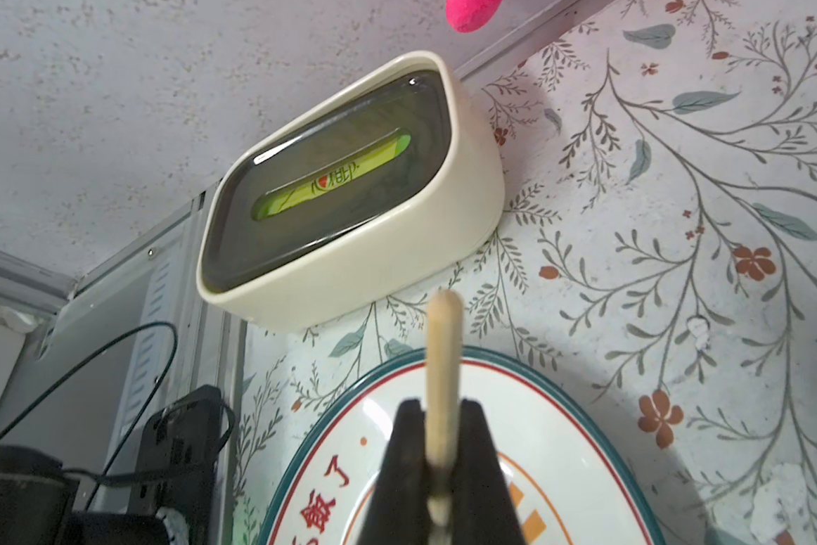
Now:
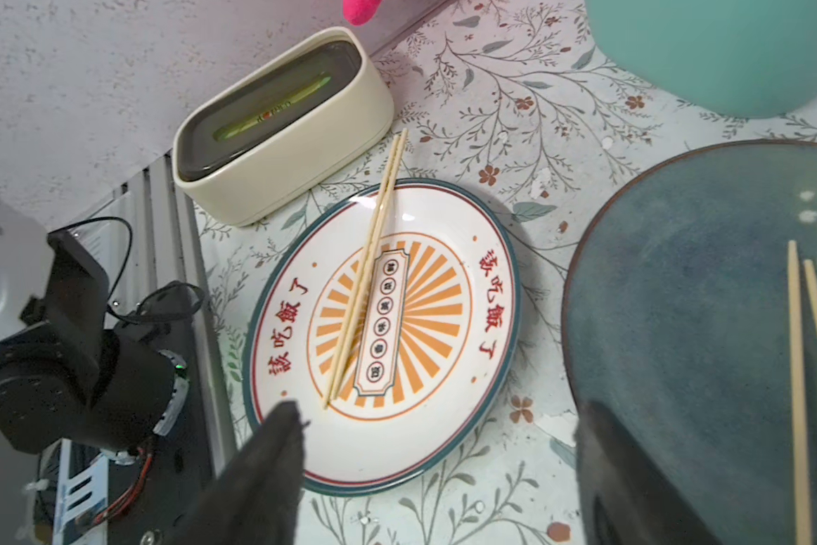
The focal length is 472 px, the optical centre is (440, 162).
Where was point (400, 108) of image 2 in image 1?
[516, 191]
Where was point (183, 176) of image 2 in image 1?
[206, 281]
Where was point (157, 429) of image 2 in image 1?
out of view
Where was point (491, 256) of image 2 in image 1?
out of view
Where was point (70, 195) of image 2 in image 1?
[150, 203]
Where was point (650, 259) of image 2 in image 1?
out of view
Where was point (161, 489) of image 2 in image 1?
out of view
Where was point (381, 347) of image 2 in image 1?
out of view
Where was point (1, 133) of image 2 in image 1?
[66, 144]
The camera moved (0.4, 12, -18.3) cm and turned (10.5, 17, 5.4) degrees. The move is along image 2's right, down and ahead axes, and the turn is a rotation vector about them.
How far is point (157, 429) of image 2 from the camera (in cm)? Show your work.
Same point in image 1: out of view, so can't triangulate
Depth by eye ≈ 32.6 cm
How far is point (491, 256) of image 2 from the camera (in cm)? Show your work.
Same point in image 1: out of view, so can't triangulate
Depth by eye ≈ 31.6 cm
